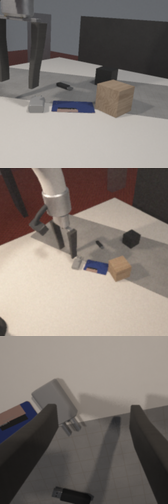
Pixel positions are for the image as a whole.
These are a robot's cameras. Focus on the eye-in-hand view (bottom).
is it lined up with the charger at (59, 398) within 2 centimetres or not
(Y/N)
N

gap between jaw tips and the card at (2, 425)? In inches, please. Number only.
4.8

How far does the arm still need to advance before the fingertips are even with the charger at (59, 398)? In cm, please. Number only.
2.7

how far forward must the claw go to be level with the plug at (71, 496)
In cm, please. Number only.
3.3

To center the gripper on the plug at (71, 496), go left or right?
left

